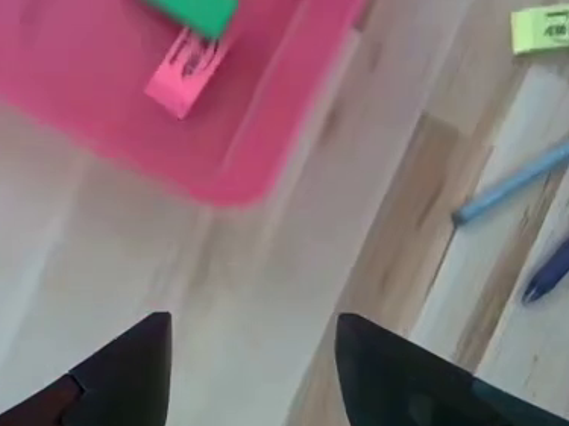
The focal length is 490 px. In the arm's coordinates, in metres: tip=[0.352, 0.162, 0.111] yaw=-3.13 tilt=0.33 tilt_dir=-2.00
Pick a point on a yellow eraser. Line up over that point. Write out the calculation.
Yellow eraser: pixel (563, 26)
Where the gripper would land: (202, 280)
Error right in the picture ≈ 0.185 m
Error up in the picture ≈ 0.127 m
Picture right, in the arm's axes = (cos(yaw), sin(yaw)) = (cos(-3.13), sin(-3.13)) = (-1.000, -0.012)
Picture up, in the arm's axes = (-sin(yaw), cos(yaw)) = (0.012, -1.000)
Move = error right · picture right + error up · picture up = 0.185 · (-1.000, -0.012) + 0.127 · (0.012, -1.000) = (-0.183, -0.129) m
Goal = tip + move = (0.352, 0.162) + (-0.183, -0.129) = (0.169, 0.033) m
Length of the move = √((-0.183)² + (-0.129)²) = 0.224 m
Lined up before the move (within 0.02 m)? 0.224 ≥ 0.02, so no
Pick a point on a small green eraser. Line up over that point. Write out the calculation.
Small green eraser: pixel (216, 3)
Where the gripper would land: (202, 280)
Error right in the picture ≈ 0.004 m
Error up in the picture ≈ 0.121 m
Picture right, in the arm's axes = (cos(yaw), sin(yaw)) = (cos(-3.13), sin(-3.13)) = (-1.000, -0.012)
Picture up, in the arm's axes = (-sin(yaw), cos(yaw)) = (0.012, -1.000)
Move = error right · picture right + error up · picture up = 0.004 · (-1.000, -0.012) + 0.121 · (0.012, -1.000) = (-0.003, -0.121) m
Goal = tip + move = (0.352, 0.162) + (-0.003, -0.121) = (0.349, 0.041) m
Length of the move = √((-0.003)² + (-0.121)²) = 0.121 m
Lined up before the move (within 0.02 m)? 0.121 ≥ 0.02, so no
